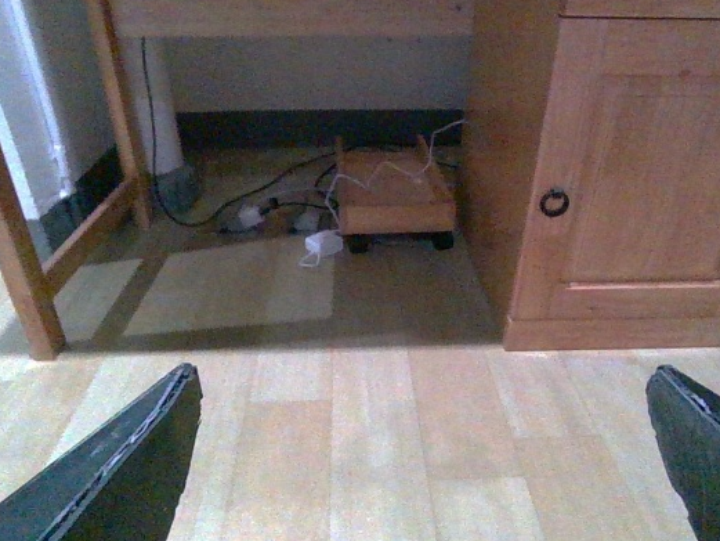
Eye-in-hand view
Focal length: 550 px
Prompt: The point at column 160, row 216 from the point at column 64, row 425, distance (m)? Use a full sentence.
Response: The actual distance between the point at column 160, row 216 and the point at column 64, row 425 is close to 0.683 m.

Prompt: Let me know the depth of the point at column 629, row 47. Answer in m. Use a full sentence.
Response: The z-distance from the camera to the point at column 629, row 47 is 0.692 m.

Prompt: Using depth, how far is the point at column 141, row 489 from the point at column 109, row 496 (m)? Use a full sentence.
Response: Going straight from the point at column 141, row 489 to the point at column 109, row 496 covers 0.008 m.

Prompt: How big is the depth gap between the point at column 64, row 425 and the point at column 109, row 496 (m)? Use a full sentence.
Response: In this image, the point at column 64, row 425 is behind the point at column 109, row 496 by roughly 0.739 m.

